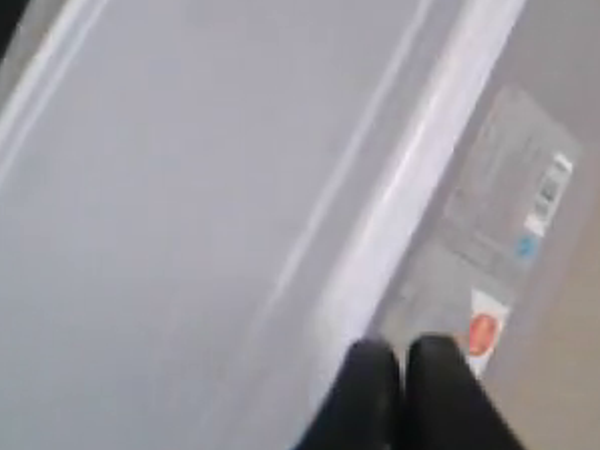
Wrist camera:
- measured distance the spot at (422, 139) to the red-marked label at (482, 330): 4.8 centimetres.
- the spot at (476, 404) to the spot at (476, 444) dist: 0.8 centimetres.
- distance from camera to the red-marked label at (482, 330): 19.2 centimetres.
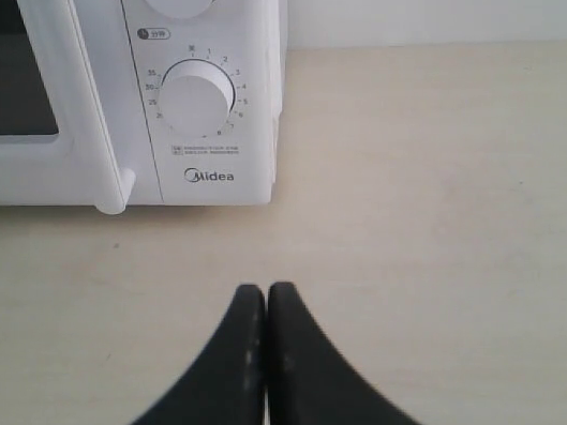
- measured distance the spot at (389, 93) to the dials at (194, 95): 30.4 centimetres.
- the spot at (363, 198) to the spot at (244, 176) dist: 10.7 centimetres.
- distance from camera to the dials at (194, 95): 31.3 centimetres.
